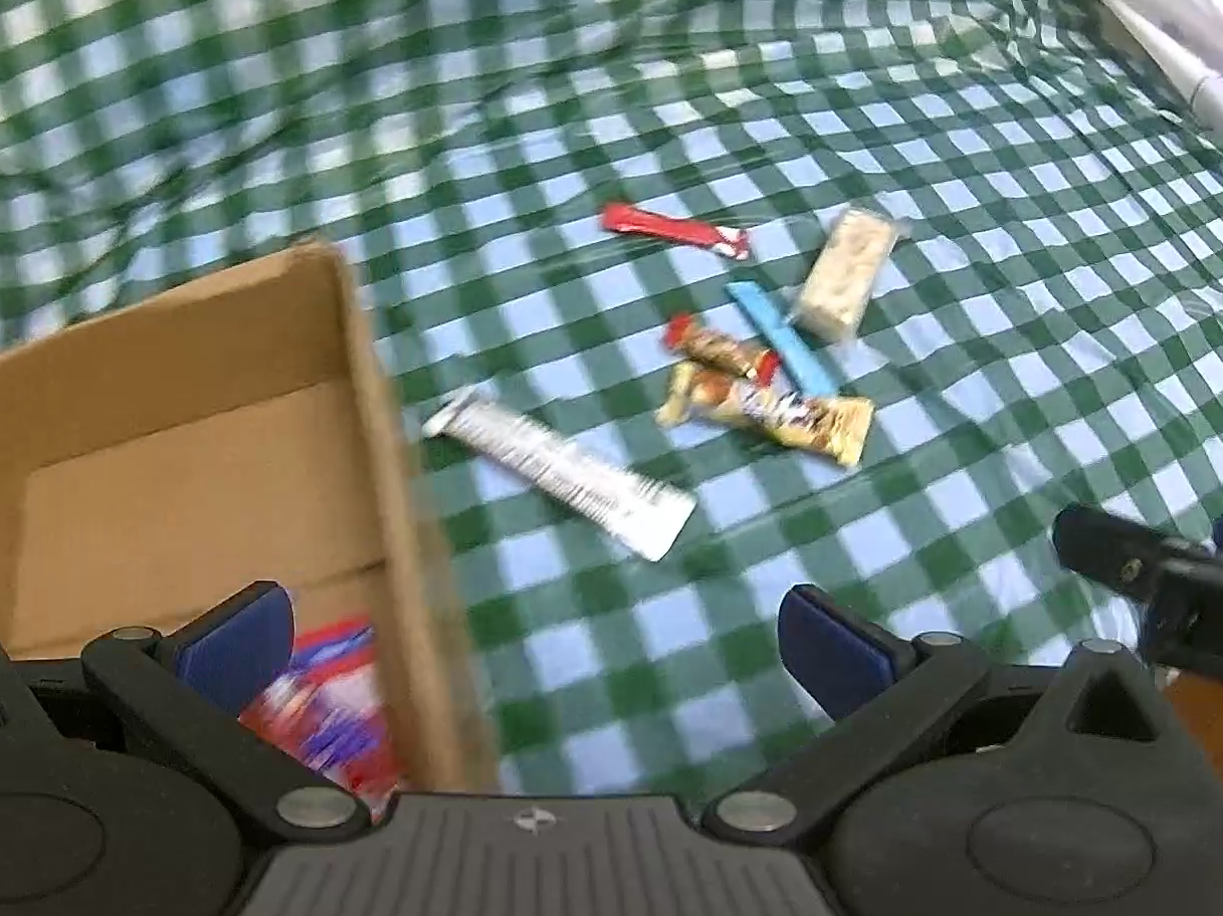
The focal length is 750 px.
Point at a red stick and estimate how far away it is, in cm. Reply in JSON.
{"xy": [672, 231], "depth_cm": 51.9}
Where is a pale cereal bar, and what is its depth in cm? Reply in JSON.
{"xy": [844, 274], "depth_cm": 45.7}
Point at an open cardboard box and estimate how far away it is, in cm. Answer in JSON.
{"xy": [159, 381], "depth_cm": 41.0}
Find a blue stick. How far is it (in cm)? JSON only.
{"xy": [782, 334], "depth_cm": 46.1}
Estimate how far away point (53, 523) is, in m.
0.41
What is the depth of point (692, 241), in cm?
51.4
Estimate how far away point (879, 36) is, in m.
0.63
